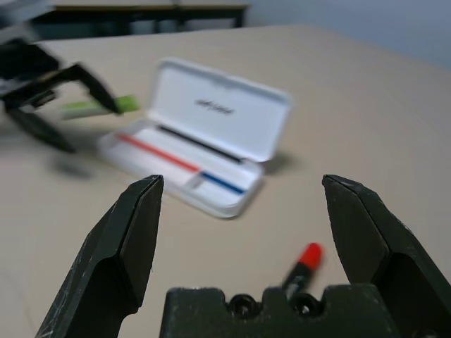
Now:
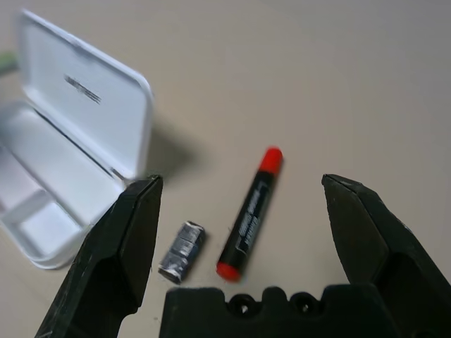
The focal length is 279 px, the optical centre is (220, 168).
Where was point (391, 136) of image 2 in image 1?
[443, 261]
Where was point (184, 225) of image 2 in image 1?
hidden
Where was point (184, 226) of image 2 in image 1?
hidden
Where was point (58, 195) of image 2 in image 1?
hidden
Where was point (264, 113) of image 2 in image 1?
[311, 203]
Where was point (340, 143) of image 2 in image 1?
hidden
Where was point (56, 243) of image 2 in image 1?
hidden
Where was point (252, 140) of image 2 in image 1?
[296, 226]
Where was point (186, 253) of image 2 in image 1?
hidden
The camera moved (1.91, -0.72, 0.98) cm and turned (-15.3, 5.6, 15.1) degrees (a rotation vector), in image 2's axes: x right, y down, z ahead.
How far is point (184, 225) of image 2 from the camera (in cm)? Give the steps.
Match in image 1: hidden, so can't triangulate
Estimated depth ≈ 22.0 cm
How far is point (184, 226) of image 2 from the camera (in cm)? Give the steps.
Match in image 1: hidden, so can't triangulate
Estimated depth ≈ 21.9 cm
